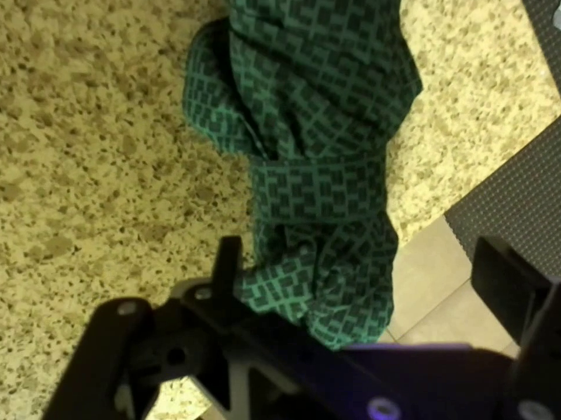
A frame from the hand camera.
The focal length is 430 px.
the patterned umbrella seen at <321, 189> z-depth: 15.5 centimeters.
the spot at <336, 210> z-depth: 15.7 centimeters.
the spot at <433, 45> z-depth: 21.3 centimeters.
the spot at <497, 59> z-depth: 22.5 centimeters.
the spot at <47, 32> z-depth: 16.6 centimeters.
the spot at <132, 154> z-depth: 18.6 centimeters.
